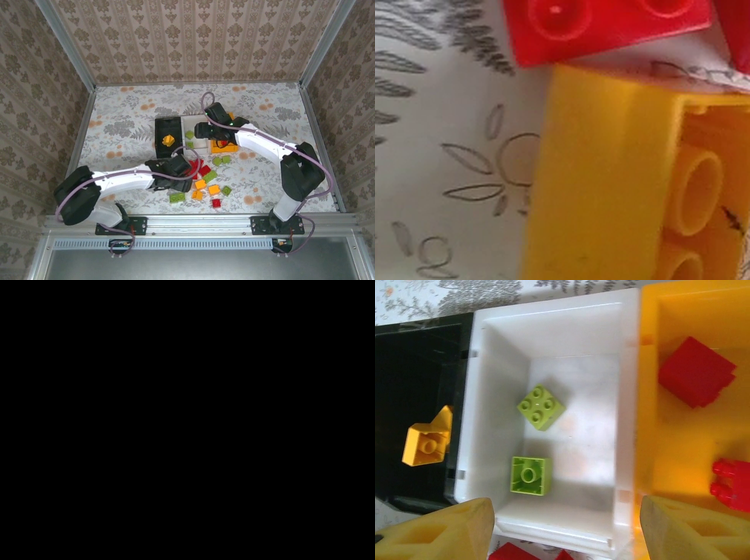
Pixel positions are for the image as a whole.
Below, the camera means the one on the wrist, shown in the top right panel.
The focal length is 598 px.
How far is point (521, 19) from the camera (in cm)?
9.0
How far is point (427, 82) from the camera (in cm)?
10.9
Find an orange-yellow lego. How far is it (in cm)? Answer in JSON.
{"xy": [640, 242], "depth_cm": 8.2}
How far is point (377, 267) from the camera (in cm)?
11.2
